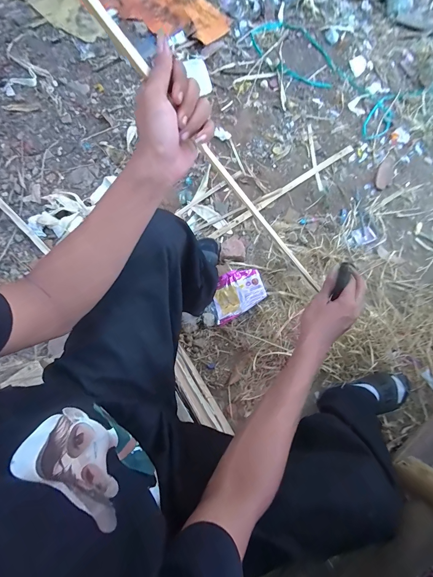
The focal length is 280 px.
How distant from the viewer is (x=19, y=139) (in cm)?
118.4

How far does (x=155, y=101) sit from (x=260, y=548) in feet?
1.825

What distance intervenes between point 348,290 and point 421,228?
757 mm

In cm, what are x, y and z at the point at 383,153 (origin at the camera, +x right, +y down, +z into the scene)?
(62.9, -50.4, 102.7)

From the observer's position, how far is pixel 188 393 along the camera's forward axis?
23.82 inches

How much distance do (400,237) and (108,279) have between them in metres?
0.973

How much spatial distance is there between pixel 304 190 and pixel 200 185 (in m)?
0.378

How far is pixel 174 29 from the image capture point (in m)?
1.211

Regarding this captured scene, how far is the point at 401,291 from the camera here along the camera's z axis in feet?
2.885

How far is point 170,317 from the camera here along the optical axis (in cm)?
49.7

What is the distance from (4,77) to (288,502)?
5.748 ft

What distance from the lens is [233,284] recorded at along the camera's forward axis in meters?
0.926

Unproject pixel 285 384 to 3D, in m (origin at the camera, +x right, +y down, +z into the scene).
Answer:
(0.098, 0.136, 0.389)

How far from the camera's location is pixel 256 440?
35.8 centimetres

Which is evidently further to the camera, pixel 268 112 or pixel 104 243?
pixel 268 112

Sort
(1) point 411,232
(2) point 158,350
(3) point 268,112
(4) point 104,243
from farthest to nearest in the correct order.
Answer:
(3) point 268,112 > (1) point 411,232 > (2) point 158,350 > (4) point 104,243

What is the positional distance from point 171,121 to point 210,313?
0.680 meters

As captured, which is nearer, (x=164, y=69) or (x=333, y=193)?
(x=164, y=69)

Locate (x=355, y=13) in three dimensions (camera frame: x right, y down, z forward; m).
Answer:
(0.592, -1.158, 1.179)

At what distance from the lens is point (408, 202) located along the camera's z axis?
37.97 inches

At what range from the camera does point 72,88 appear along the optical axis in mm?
1229

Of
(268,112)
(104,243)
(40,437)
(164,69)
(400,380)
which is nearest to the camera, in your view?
(40,437)
